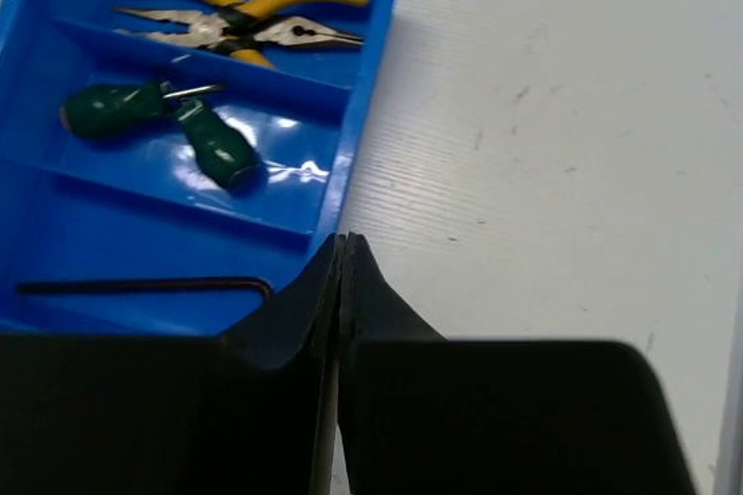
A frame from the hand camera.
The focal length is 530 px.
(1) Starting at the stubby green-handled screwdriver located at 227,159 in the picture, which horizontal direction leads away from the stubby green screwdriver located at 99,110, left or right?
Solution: right
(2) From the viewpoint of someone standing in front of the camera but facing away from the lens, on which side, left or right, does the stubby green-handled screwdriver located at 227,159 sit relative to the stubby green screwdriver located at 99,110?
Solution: right
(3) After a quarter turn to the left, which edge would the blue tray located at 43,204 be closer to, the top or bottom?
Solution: bottom
